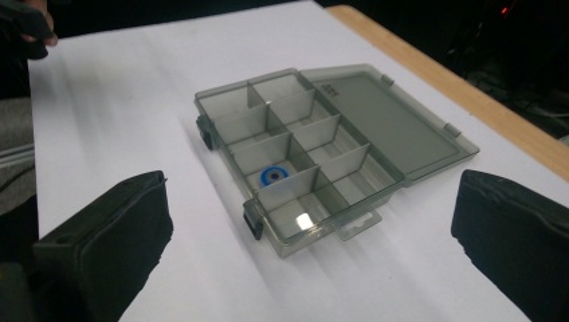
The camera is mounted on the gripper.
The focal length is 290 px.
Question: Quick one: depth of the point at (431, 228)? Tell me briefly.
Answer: 0.279 meters, roughly.

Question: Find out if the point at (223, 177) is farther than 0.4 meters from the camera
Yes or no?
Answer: no

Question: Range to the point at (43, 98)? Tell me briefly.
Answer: 0.359 meters from the camera.

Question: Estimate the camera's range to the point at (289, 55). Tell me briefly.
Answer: 0.468 meters, roughly.

